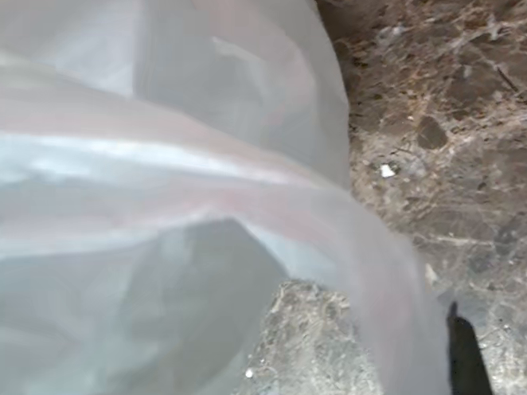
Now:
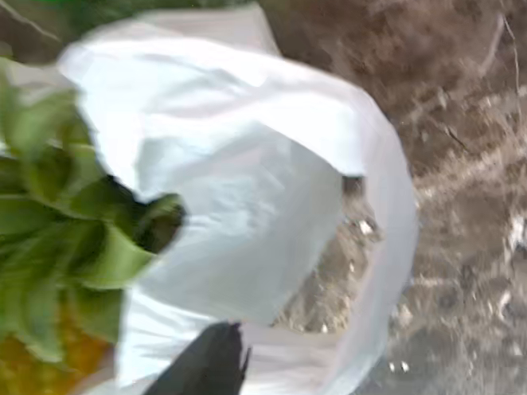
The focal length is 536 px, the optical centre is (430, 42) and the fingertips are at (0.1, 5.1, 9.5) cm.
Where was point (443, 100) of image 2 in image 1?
[493, 30]
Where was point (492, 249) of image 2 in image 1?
out of view
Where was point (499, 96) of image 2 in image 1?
out of view
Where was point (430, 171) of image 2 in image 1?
[470, 114]
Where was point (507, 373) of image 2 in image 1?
out of view
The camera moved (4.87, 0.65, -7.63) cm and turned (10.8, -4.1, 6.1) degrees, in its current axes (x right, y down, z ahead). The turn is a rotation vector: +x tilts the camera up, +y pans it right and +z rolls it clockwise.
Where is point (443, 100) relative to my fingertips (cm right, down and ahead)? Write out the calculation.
Match in image 1: (493, 30)
Lens distortion: small
With the camera's turn undone = (493, 30) rotated by (-10.8, 4.1, -6.1) degrees = (537, 123)
Disparity in x = 537 - 443 = 94 px
Pixels from centre = 537 - 430 = 107 px
Depth = (focal length * move right - pixels from centre * move ahead) / disparity = (536 * 4.87 - 107 * (-7.63)) / 94 = (2610.32 - (-816.41)) / 94 = 3426.73 / 94 = 36.5 cm
Right of the camera ≈ 0.9 cm
Down from the camera ≈ 3.7 cm
From the fingertips = (right, down, depth) - fingertips = (0.9, 3.7, 36.5) - (0.1, 5.1, 9.5) = (0.8, -1.4, 27.0) cm
Between the fingers? no
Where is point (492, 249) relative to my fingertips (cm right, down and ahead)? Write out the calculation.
Match in image 1: out of view, so can't triangulate
Estimated depth ≈ 33.5 cm
Right of the camera ≈ 3.9 cm
Down from the camera ≈ 12.1 cm
From the fingertips = (right, down, depth) - fingertips = (3.9, 12.1, 33.5) - (0.1, 5.1, 9.5) = (3.8, 7.0, 24.0) cm
Between the fingers? no
